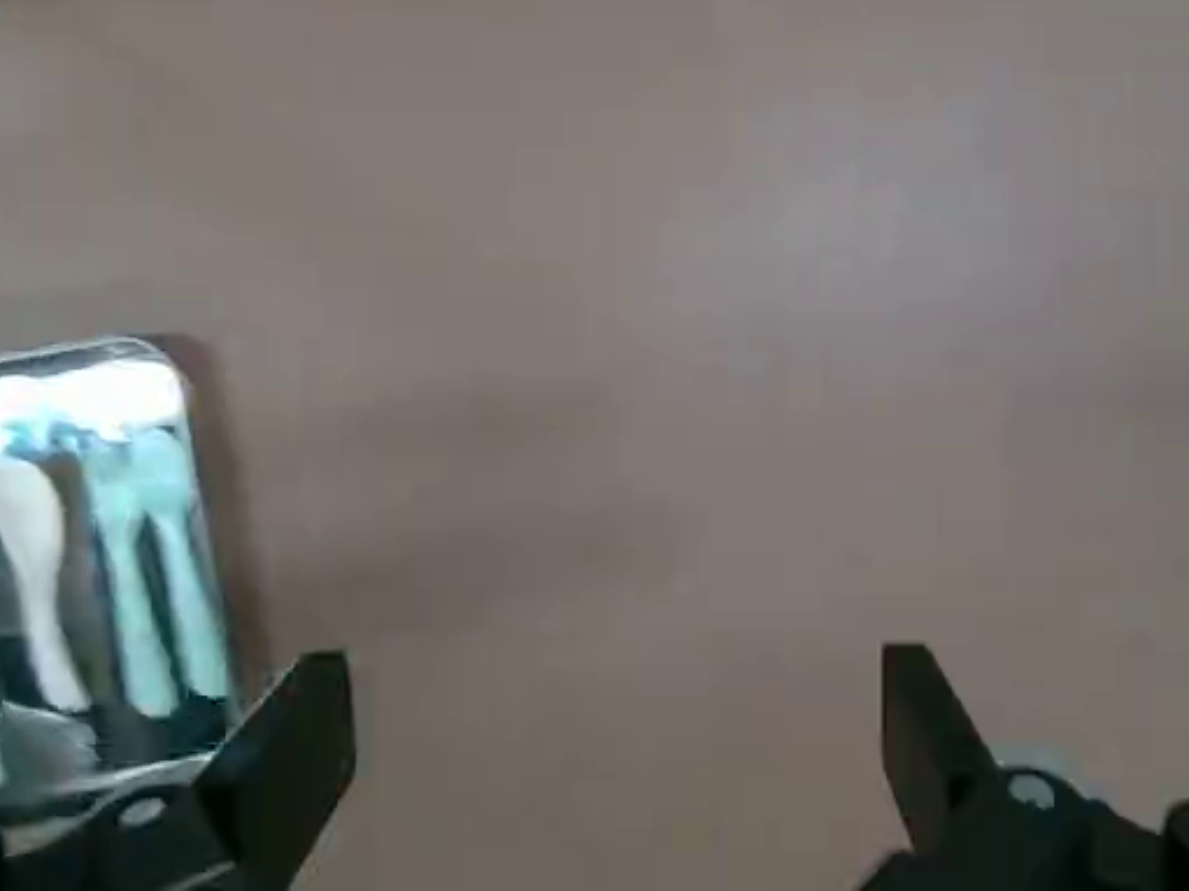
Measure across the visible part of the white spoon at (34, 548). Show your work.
Real span ≈ 15.4 cm
Edges: (6, 457), (85, 711)
Span in pixels = √((85 - 6)² + (711 - 457)²) = 266 px
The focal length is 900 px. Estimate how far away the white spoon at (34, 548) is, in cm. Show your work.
Depth = focal length · real span / span in pixels = 900 · 15.4 / 266 = 52.1 cm
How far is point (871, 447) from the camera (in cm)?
54.5
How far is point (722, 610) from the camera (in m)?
0.54
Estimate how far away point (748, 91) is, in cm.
53.7
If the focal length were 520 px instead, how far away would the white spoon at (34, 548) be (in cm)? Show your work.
Depth = focal length · real span / span in pixels = 520 · 15.4 / 266 = 30.1 cm
